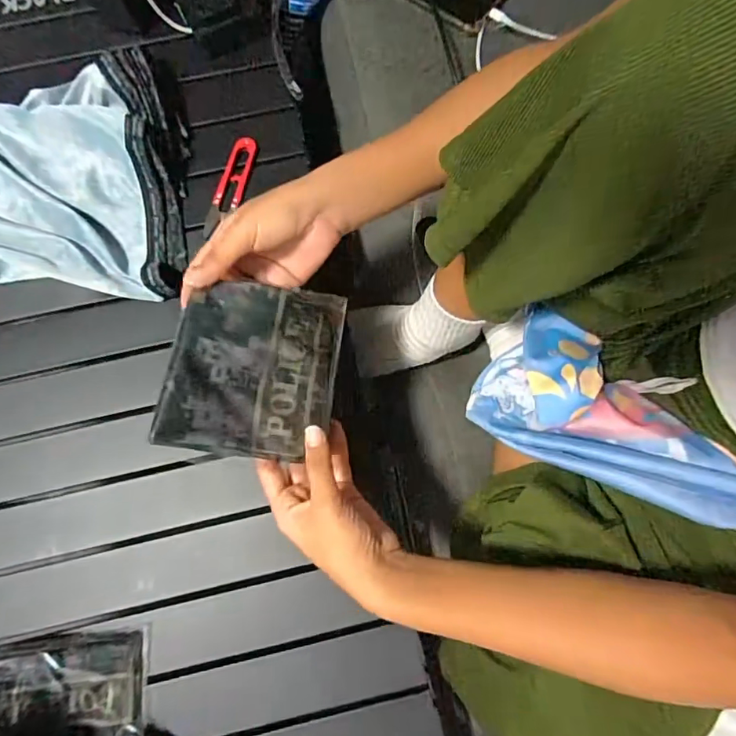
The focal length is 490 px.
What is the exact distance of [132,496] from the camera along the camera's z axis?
45.1 centimetres

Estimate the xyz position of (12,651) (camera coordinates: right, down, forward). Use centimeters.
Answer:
(-29.1, 23.2, 39.9)

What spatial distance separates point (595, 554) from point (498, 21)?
594 mm

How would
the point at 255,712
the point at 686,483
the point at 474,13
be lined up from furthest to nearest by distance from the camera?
the point at 474,13 > the point at 255,712 > the point at 686,483

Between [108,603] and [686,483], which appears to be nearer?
[686,483]

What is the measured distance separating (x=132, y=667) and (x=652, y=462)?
46.4 cm

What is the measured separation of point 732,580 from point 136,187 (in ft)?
2.04

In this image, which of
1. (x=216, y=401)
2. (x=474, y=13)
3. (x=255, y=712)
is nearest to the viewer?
(x=216, y=401)

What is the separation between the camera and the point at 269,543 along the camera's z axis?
439 mm

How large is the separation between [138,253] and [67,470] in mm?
218

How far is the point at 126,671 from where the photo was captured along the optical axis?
0.41 meters

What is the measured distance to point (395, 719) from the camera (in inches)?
16.19

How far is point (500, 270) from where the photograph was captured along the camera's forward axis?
34.3 cm

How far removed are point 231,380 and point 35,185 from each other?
0.33 metres

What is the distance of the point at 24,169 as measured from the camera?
478 millimetres

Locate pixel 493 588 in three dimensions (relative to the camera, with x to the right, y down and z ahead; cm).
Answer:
(8.3, 14.5, 32.0)

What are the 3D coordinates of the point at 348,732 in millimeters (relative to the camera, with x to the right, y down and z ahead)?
(-16, 306, 409)

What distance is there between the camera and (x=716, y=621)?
27.6 cm

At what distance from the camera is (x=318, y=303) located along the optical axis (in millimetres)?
372

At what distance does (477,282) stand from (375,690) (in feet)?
1.16

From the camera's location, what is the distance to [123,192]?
0.49 meters

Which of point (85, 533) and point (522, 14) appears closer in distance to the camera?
point (85, 533)

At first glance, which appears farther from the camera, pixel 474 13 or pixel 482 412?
pixel 474 13
